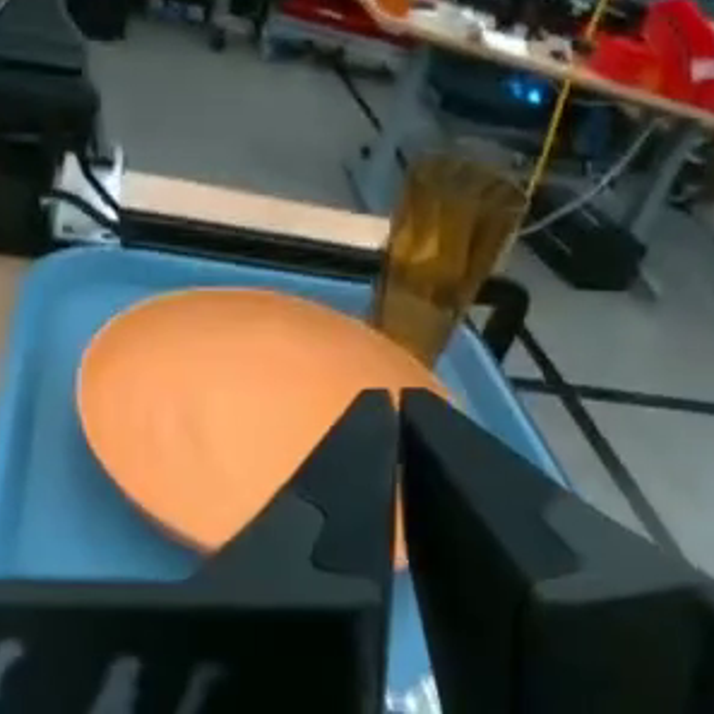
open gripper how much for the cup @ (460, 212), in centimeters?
roughly 7.6 centimeters
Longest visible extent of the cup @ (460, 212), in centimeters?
Roughly 14.2 centimeters.
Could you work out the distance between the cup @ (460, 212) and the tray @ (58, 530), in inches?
Roughly 12.1 inches in a straight line.
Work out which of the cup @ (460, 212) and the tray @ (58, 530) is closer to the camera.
The tray is nearer.
